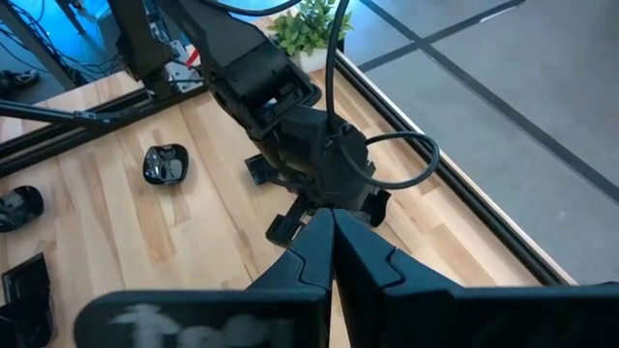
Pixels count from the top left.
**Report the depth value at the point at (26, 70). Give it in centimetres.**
205

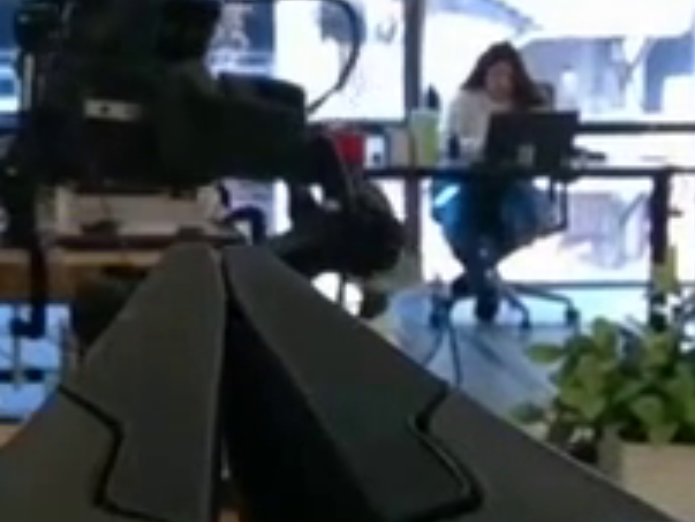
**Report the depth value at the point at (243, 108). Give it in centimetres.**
63

